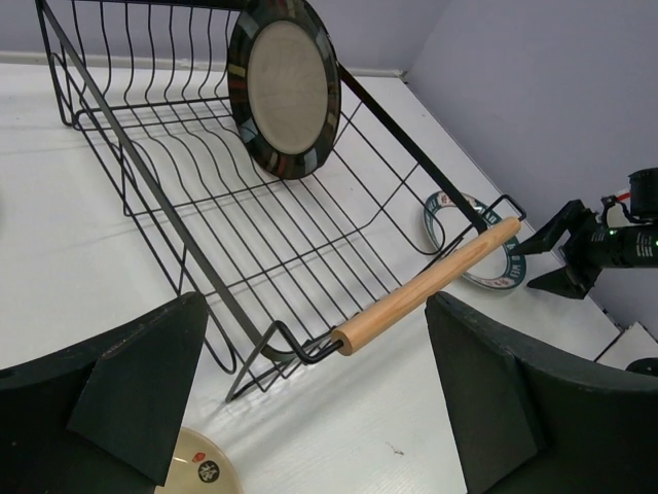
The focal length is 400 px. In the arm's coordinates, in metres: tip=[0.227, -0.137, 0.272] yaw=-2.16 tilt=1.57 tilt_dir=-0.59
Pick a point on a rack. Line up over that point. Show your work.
Rack: at (154, 195)
Going straight down, the gripper lands at: (207, 450)
Gap right in the image ≈ -0.089 m
Gap up in the image ≈ 0.153 m
Image right, in the arm's axes = (cos(yaw), sin(yaw)) = (cos(-2.16), sin(-2.16)) = (-0.556, -0.831)
Image up, in the arm's axes = (-sin(yaw), cos(yaw)) = (0.831, -0.556)
Move = gap right · image right + gap up · image up = -0.089 · (-0.556, -0.831) + 0.153 · (0.831, -0.556) = (0.177, -0.011) m
Target = tip + move = (0.227, -0.137) + (0.177, -0.011) = (0.404, -0.148) m
Distance to move = √(0.177² + (-0.011)²) = 0.177 m
Lined up already (within 0.02 m)? 0.177 ≥ 0.02, so no
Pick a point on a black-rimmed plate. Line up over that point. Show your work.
Black-rimmed plate: at (285, 87)
Going straight down, the gripper lands at: (207, 450)
Gap right in the image ≈ 0.005 m
Gap up in the image ≈ 0.406 m
Image right, in the arm's axes = (cos(yaw), sin(yaw)) = (cos(-2.16), sin(-2.16)) = (-0.556, -0.831)
Image up, in the arm's axes = (-sin(yaw), cos(yaw)) = (0.831, -0.556)
Move = gap right · image right + gap up · image up = 0.005 · (-0.556, -0.831) + 0.406 · (0.831, -0.556) = (0.335, -0.230) m
Target = tip + move = (0.227, -0.137) + (0.335, -0.230) = (0.562, -0.367) m
Distance to move = √(0.335² + (-0.230)²) = 0.406 m
Lined up already (within 0.02 m)? 0.406 ≥ 0.02, so no
